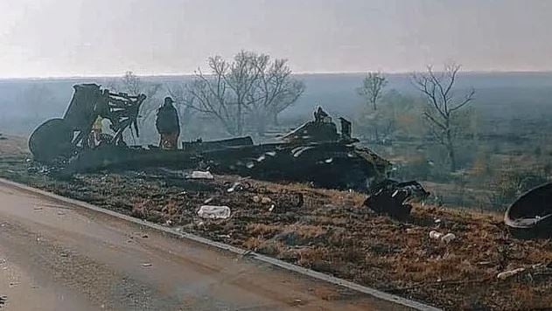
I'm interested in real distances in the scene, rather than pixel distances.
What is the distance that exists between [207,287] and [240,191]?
7616 millimetres

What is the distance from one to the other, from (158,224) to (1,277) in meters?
3.69

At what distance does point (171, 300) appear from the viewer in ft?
26.8

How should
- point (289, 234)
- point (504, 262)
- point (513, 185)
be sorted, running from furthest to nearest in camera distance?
1. point (513, 185)
2. point (289, 234)
3. point (504, 262)

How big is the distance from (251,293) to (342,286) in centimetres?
96

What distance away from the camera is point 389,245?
1060cm

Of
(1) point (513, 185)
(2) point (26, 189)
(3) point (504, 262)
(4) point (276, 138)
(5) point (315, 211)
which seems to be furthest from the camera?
(1) point (513, 185)

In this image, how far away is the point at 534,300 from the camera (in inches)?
303

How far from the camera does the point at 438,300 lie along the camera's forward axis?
789 centimetres

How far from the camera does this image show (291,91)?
7156 centimetres

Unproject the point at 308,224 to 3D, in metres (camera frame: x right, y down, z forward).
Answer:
(0.48, 1.03, 12.23)

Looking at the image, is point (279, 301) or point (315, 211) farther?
point (315, 211)

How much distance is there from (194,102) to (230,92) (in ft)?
11.0

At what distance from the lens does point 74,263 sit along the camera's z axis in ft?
33.1

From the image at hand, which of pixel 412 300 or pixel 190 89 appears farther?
pixel 190 89

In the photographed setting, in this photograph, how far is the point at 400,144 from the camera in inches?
2157

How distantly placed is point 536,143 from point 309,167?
26.8 metres

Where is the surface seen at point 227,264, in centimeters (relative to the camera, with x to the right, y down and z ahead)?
(-59, 131, 980)

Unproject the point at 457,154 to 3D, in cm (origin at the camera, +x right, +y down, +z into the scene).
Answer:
(1213, -9, 5475)

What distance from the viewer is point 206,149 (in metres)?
22.9

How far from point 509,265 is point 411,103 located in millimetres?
58580

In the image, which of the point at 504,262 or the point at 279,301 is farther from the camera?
the point at 504,262

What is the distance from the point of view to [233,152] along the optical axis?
2178 centimetres
